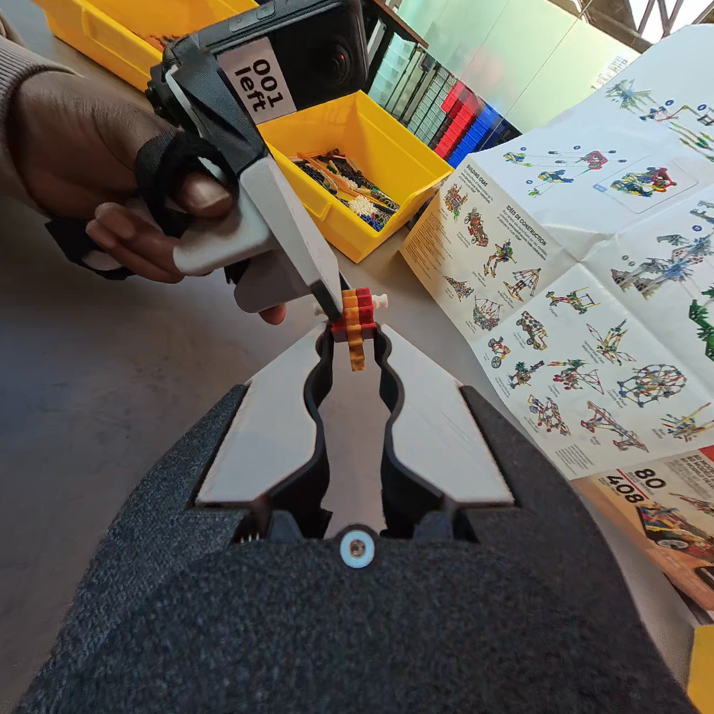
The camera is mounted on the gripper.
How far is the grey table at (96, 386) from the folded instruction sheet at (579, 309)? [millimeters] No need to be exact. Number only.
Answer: 395
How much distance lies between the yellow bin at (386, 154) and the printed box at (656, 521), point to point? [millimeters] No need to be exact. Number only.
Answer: 614
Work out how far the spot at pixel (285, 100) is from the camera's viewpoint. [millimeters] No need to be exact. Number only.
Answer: 183
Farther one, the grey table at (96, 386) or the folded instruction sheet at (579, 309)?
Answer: folded instruction sheet
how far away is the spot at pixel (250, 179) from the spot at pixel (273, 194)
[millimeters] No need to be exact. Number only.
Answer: 10
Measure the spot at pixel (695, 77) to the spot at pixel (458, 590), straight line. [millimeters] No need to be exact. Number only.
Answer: 559
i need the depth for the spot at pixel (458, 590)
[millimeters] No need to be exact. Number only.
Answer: 47
